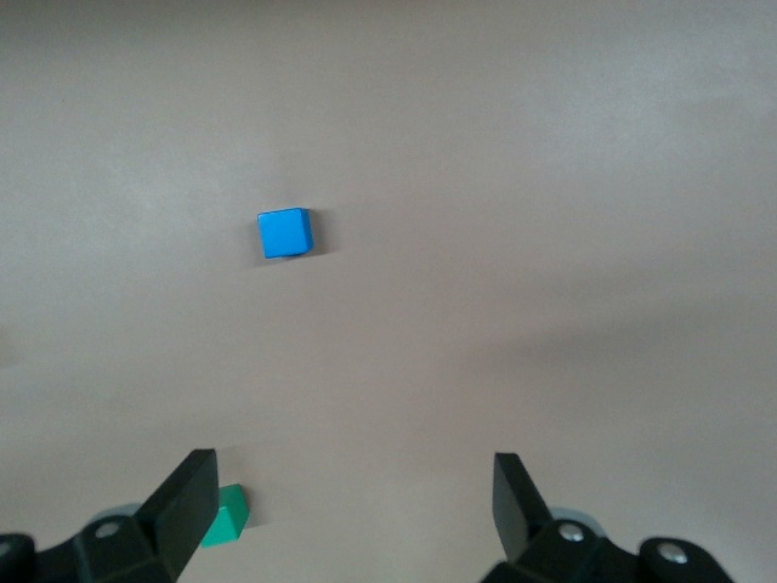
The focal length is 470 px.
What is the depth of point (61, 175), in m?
0.538
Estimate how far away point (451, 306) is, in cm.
57.4
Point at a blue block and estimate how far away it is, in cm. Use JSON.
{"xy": [284, 230], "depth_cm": 51.2}
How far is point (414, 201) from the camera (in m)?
0.551
